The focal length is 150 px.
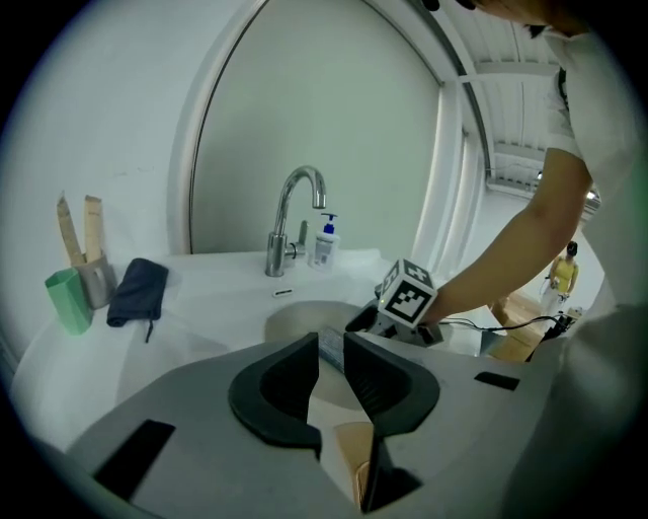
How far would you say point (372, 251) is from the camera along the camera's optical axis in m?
0.70

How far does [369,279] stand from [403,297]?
0.32 meters

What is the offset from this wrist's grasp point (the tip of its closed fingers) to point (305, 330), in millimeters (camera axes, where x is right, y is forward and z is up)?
(-64, 261, -134)

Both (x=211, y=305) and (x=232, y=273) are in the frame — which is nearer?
(x=211, y=305)

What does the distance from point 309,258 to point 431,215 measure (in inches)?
49.64

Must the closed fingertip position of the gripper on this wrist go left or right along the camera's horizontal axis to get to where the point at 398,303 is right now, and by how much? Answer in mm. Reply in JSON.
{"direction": "right", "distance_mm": 94}

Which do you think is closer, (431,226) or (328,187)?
(328,187)

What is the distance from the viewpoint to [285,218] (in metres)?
0.35

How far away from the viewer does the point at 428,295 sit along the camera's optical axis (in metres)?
0.19

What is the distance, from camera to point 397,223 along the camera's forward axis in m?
0.97

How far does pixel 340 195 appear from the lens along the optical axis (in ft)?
2.10

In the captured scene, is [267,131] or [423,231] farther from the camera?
[423,231]

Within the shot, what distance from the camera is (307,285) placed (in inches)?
15.80

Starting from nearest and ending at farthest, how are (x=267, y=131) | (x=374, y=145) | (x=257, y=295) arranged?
(x=257, y=295) → (x=267, y=131) → (x=374, y=145)

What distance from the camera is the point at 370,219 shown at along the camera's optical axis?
2.620 feet

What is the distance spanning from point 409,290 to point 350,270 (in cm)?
34.5

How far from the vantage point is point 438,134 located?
3.194 ft

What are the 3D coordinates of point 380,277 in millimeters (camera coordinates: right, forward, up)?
(195, 543, -70)

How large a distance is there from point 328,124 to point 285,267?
0.57 meters

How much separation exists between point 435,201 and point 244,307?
1.53m

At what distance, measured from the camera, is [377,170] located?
711 millimetres

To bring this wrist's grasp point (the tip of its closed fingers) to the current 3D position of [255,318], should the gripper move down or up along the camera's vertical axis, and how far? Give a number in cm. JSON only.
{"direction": "down", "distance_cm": 8.5}

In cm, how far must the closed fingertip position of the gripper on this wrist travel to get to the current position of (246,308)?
27.7

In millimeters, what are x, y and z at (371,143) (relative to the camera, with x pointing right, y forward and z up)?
(214, 630, 559)

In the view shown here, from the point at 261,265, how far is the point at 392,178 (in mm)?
843

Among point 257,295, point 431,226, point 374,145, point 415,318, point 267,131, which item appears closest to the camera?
point 415,318

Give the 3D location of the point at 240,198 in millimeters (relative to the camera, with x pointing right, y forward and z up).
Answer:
(-276, 433, 191)
